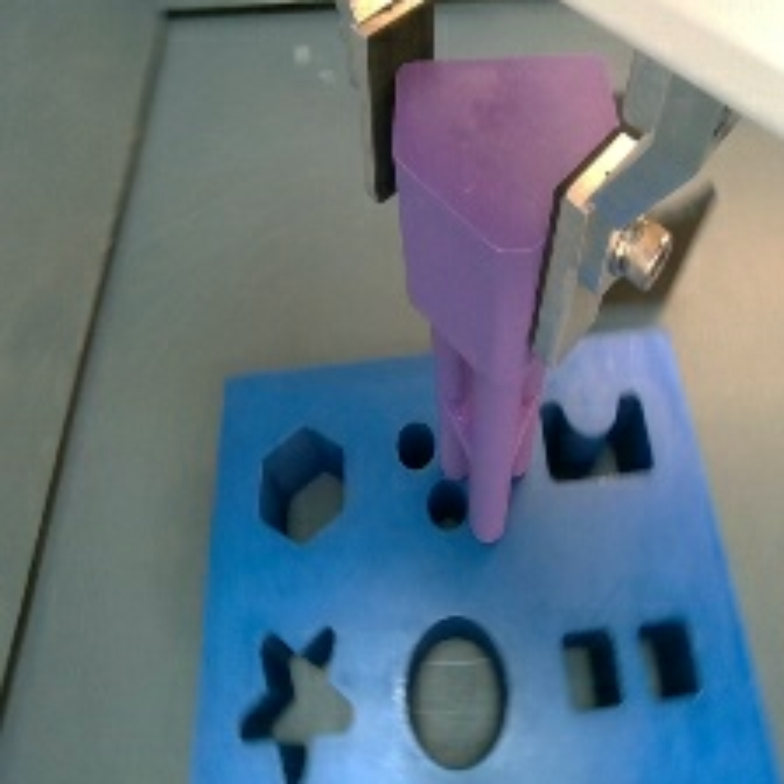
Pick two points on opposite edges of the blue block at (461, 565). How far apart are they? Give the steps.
Real size ≈ 22.3 cm
Edge pixels: (211, 565), (722, 565)
Size in pixels = 722 − 211 = 511 px
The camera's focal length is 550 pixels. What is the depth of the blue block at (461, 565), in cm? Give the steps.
Distance from the camera = focal length × real size / size in pixels = 550 × 22.3 / 511 = 24.0 cm
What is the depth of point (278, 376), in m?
0.27
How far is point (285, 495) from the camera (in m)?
0.29
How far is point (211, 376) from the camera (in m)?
0.33
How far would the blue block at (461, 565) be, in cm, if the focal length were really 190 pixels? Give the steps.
Distance from the camera = focal length × real size / size in pixels = 190 × 22.3 / 511 = 8.3 cm
